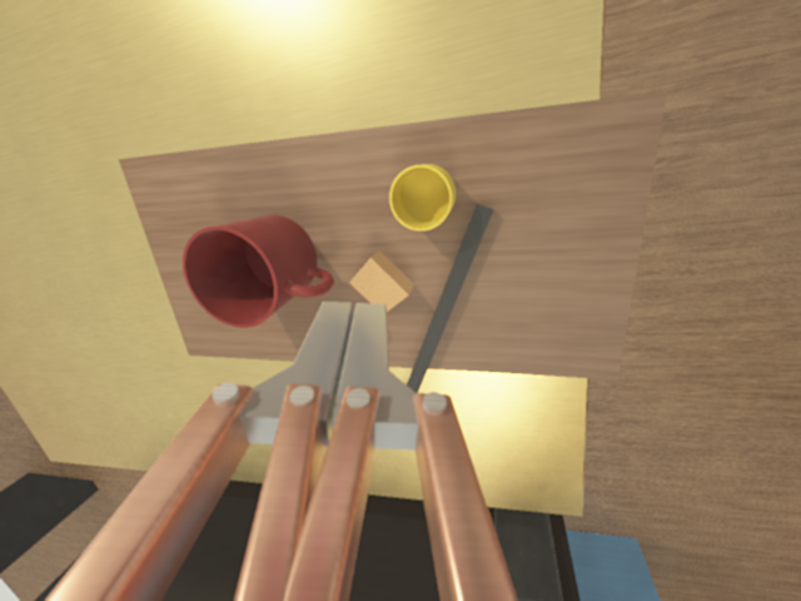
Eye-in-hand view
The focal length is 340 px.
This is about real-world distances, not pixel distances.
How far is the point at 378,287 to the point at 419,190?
96 mm.
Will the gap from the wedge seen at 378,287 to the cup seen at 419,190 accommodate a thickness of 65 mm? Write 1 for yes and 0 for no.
0
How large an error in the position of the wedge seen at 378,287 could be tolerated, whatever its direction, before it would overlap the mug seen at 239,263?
22 mm.
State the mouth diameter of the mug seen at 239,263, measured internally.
84 mm.
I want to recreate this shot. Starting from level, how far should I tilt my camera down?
64°.
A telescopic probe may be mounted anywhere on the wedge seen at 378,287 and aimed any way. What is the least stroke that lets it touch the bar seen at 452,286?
27 mm.
